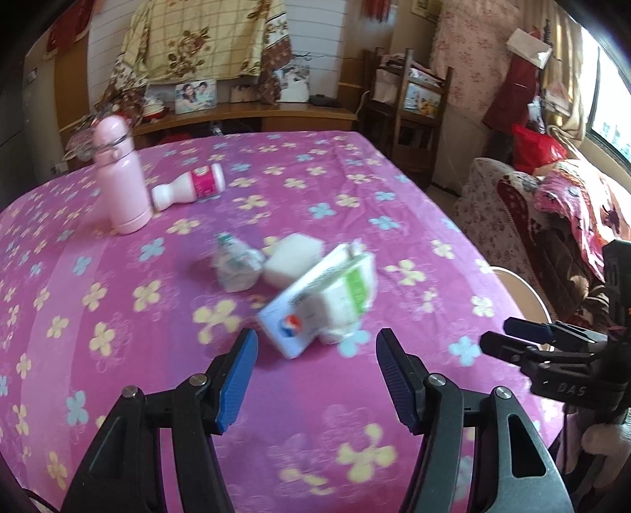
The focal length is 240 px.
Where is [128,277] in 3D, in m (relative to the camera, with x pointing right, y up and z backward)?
(-0.221, -0.007, -0.224)

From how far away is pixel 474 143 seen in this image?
4.040ft

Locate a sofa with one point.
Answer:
[532, 221]

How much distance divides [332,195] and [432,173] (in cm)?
135.4

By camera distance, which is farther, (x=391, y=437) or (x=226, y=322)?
(x=226, y=322)

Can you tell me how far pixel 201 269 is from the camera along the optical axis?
24.8 cm

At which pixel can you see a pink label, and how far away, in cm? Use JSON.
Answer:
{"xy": [207, 181], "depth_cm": 31.2}

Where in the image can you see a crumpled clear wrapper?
(237, 264)

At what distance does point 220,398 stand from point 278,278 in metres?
0.161

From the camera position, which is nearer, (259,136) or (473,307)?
(473,307)

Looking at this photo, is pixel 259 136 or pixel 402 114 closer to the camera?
pixel 259 136

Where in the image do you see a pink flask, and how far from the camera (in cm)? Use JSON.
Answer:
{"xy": [120, 178], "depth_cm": 21.6}

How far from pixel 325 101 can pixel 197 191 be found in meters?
1.424

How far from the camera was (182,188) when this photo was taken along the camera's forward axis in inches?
11.91

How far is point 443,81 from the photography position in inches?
39.63

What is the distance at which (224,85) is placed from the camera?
43.53 inches

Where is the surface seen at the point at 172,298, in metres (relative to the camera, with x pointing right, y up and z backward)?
(-0.145, -0.028, -0.217)

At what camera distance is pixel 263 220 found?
31.7cm

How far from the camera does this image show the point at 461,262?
12.24 inches

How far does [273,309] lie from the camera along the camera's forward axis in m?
0.178

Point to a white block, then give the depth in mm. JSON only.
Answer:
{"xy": [292, 259], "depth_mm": 232}

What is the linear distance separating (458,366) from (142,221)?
43.2 centimetres

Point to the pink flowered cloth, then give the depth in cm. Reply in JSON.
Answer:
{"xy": [118, 316], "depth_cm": 19.0}
